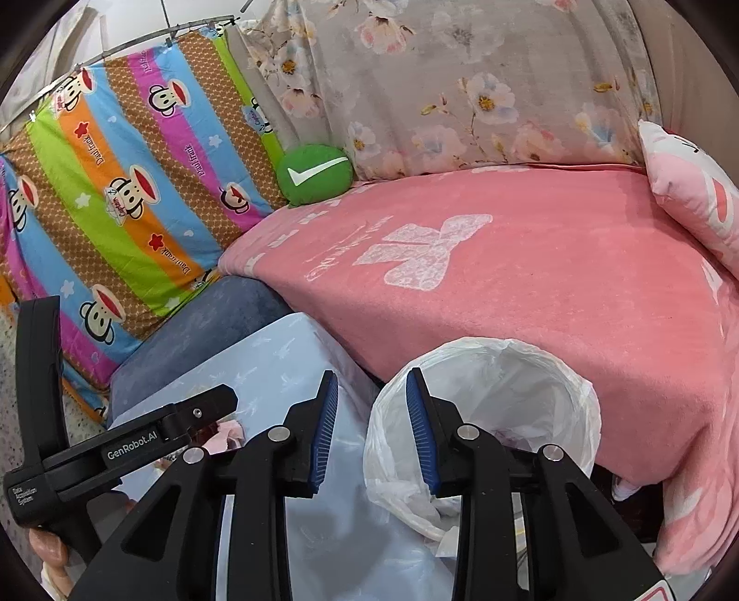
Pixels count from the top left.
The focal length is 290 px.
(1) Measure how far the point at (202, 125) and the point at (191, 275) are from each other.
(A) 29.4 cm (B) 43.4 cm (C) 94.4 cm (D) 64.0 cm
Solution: D
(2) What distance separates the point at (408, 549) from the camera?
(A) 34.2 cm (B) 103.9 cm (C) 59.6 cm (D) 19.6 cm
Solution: D
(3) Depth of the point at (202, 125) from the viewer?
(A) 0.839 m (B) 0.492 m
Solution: A
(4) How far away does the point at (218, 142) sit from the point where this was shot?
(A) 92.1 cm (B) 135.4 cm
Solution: A
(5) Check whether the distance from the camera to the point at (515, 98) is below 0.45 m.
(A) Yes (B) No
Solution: B
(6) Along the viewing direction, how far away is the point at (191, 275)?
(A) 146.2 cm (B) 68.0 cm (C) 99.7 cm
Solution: C
